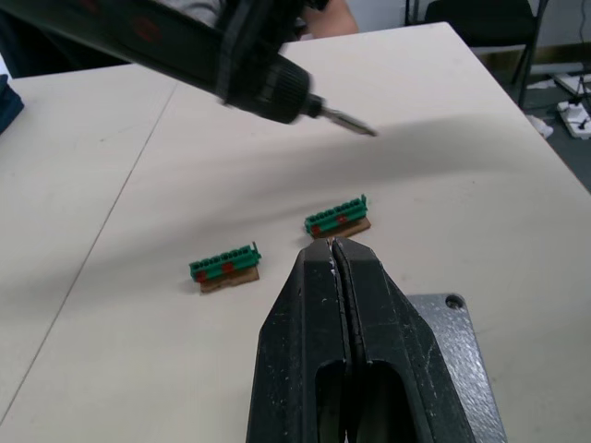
Query: What is the depth value of the lid at [458, 369]? No need to be exact.
Result: 6 inches
Query: How far from the camera would you say the surface at [476, 418] is? No need to be exact.
Result: 5 inches
Query: Find which of the surface at [287, 235] and the surface at [468, 280] lies farther from the camera.
Result: The surface at [287, 235]
Query: Estimate the distance between the camera and the surface at [26, 393]. No need to be exact.
Result: 8 inches
Query: What depth does the camera see the surface at [185, 285] at? No need to be exact.
Result: 10 inches
